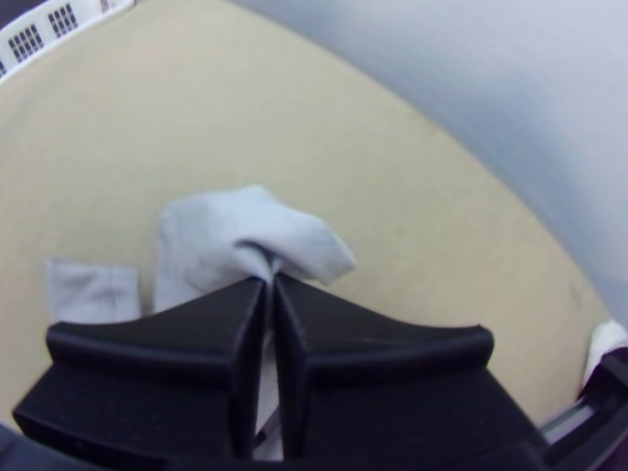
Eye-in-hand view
[INFO] the point at (330, 311) depth estimate: 6.5 centimetres
[INFO] the point at (153, 167) depth (from camera): 28.8 centimetres
[INFO] viewer distance to the point at (339, 440): 3.3 centimetres
[INFO] depth order the point at (353, 45) vs the point at (138, 134) - farther: the point at (353, 45)
[INFO] camera depth of the point at (210, 172): 29.5 centimetres
[INFO] the point at (247, 59) depth: 37.7 centimetres
